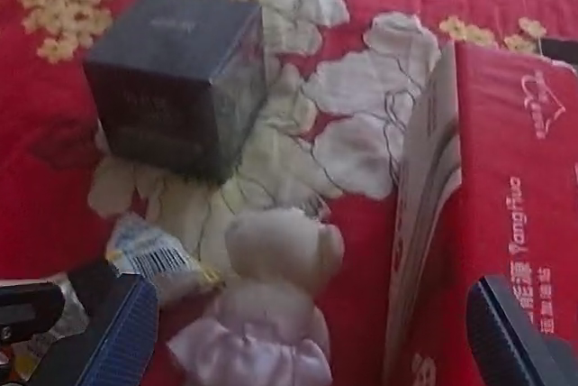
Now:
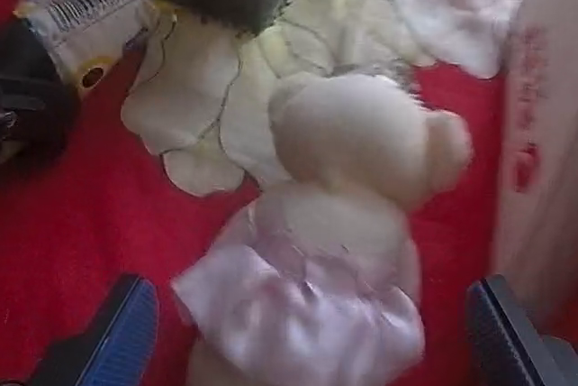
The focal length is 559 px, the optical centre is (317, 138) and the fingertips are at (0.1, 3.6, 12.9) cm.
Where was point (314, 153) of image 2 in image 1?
[249, 262]
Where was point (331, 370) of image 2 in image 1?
[262, 385]
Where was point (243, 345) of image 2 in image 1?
[208, 373]
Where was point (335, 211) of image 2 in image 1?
[261, 293]
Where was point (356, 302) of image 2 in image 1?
[277, 345]
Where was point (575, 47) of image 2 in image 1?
[418, 171]
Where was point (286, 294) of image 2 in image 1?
[233, 342]
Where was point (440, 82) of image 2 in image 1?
[346, 206]
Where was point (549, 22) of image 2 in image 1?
[411, 154]
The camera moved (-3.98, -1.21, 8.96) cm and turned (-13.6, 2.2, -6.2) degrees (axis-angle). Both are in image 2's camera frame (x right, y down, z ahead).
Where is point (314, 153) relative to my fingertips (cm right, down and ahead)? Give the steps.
Same point in image 1: (249, 262)
Lens distortion: small
With the camera's turn undone = (249, 262) rotated by (13.6, -2.2, 6.2) degrees = (223, 119)
Disparity in x = 223 - 314 = -91 px
Pixels from centre = 223 - 317 = -94 px
Depth = (focal length · move right - pixels from centre · move ahead) / disparity = (559 · (-3.98) - (-94) · 8.96) / (-91) = (-2224.82 - (-842.24)) / (-91) = -1382.58 / (-91) = 15.2 cm
Right of the camera = (x - centre x) · depth / focal length = (314 - 317) · 15.2 / 559 = -0.1 cm
Down from the camera = (y - centre y) · depth / focal length = (153 - 138) · 15.2 / 559 = 0.4 cm
Offset = (right, down, depth) - fingertips = (-0.1, 0.4, 15.2) - (0.1, 3.6, 12.9) = (-0.2, -3.2, 2.3) cm
Between the fingers? no
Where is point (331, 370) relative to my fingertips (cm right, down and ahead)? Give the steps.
Same point in image 1: (262, 385)
Lens distortion: too large to triangulate
Depth ≈ 12.6 cm
Right of the camera ≈ 0.4 cm
Down from the camera ≈ 5.6 cm
Offset = (right, down, depth) - fingertips = (0.4, 5.6, 12.6) - (0.1, 3.6, 12.9) = (0.3, 2.0, -0.3) cm
Between the fingers? maybe
